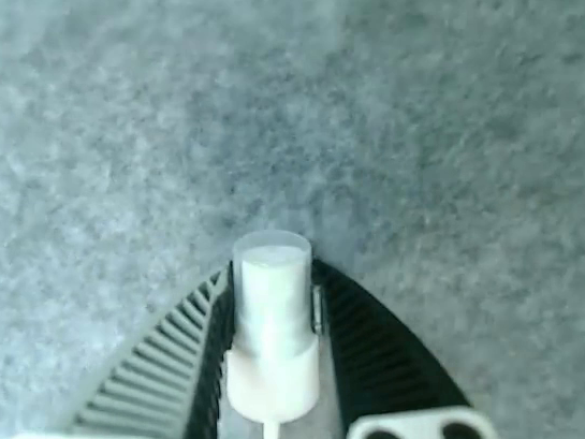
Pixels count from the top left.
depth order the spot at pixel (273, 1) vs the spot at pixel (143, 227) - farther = The spot at pixel (143, 227).
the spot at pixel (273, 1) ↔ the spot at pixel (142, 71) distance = 35 mm.
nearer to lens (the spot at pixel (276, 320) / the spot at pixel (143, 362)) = The spot at pixel (143, 362).
